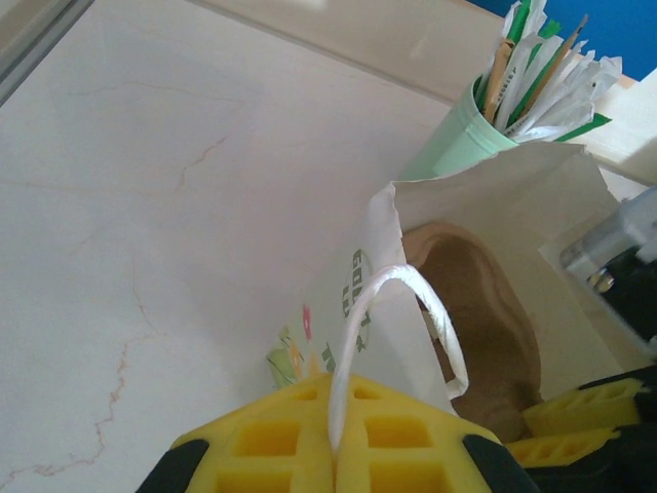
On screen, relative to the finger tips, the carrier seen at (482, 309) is higher.
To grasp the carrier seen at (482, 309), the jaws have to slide right.
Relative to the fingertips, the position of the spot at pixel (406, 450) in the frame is lower.
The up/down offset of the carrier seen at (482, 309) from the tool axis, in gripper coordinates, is 5.2 cm down.
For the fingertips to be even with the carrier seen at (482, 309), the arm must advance 11.0 cm.
